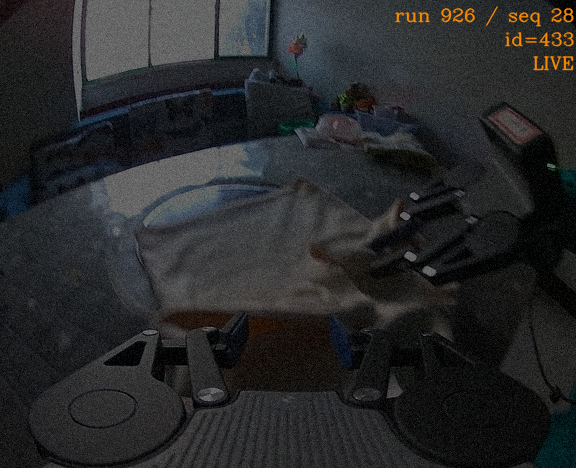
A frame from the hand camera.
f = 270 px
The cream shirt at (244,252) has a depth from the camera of 30 cm.
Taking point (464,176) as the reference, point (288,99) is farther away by 171 cm.
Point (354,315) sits 18 cm from the camera.
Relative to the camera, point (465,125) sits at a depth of 131 cm.
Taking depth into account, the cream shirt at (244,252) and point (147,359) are 23 cm apart.
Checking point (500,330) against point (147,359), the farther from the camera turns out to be point (500,330).
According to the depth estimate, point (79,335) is 19 cm from the camera.
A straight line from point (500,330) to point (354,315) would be 19 cm long.
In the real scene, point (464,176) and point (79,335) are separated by 39 cm, point to point.
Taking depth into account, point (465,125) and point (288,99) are 137 cm apart.
